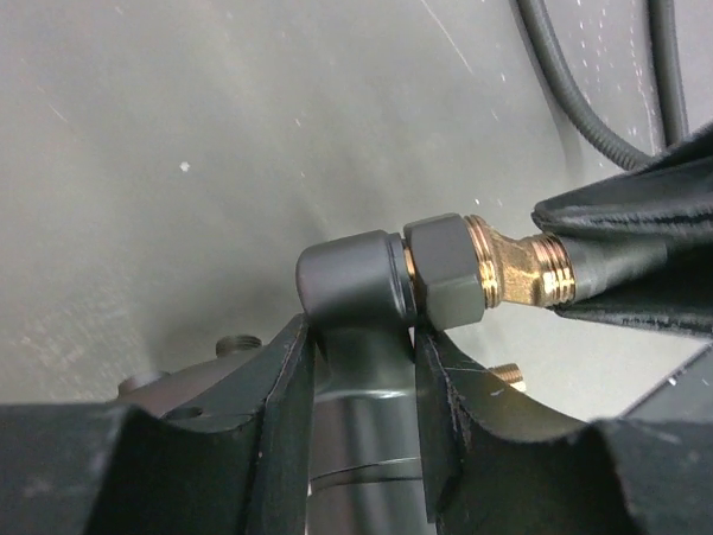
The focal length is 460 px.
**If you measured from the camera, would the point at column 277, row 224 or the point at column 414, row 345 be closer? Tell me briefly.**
The point at column 414, row 345, by the look of it.

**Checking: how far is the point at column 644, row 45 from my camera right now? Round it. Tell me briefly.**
It's about 0.31 m away.

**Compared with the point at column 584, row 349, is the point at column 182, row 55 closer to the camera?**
yep

